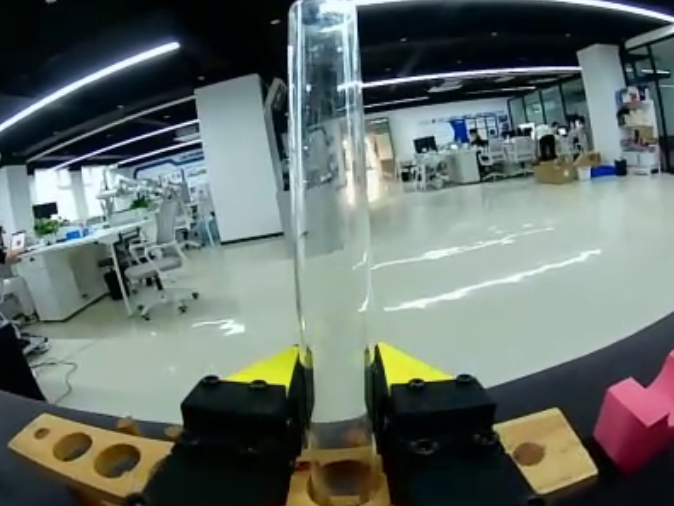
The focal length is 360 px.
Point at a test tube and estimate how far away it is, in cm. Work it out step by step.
Location: (327, 154)
Edges: (294, 253), (367, 250)
Span in the image = √((367 - 294)² + (253 - 250)²) = 73 px
Physical span ≈ 2.1 cm
Depth = focal length · physical span / span in the image = 360 · 2.1 / 73 = 10.4 cm
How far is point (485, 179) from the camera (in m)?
5.728
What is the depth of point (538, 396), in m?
0.206
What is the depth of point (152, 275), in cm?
257.2
